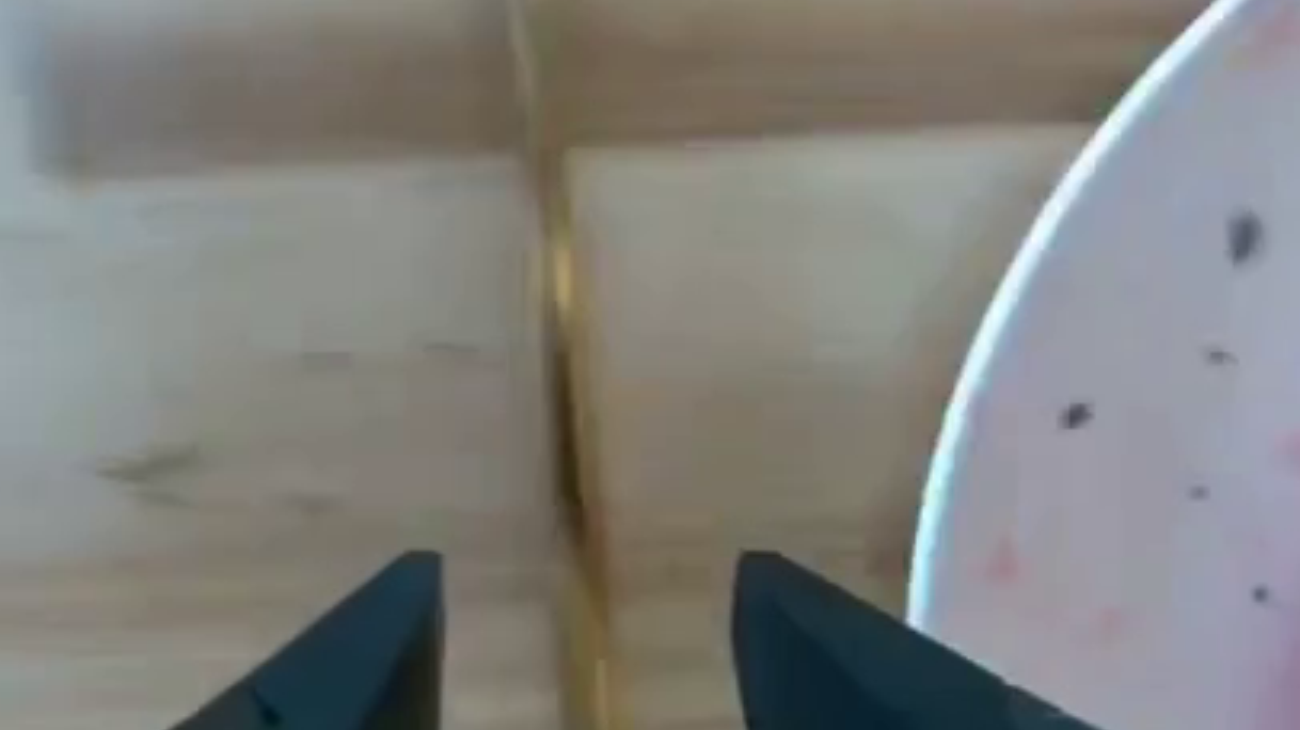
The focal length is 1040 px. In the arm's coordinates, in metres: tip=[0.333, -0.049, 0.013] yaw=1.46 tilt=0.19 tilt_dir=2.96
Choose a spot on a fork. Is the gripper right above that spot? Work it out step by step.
Fork: at (555, 350)
Where the gripper would land: (587, 531)
Gap right in the picture ≈ -0.005 m
Gap up in the picture ≈ 0.025 m
Picture right, in the arm's axes = (cos(yaw), sin(yaw)) = (cos(1.46), sin(1.46)) = (0.111, 0.994)
Picture up, in the arm's axes = (-sin(yaw), cos(yaw)) = (-0.994, 0.111)
Move = gap right · picture right + gap up · picture up = -0.005 · (0.111, 0.994) + 0.025 · (-0.994, 0.111) = (-0.025, -0.002) m
Goal = tip + move = (0.333, -0.049) + (-0.025, -0.002) = (0.308, -0.051) m
Distance to move = √((-0.025)² + (-0.002)²) = 0.025 m
Lined up (within 0.02 m)? 0.025 ≥ 0.02, so no
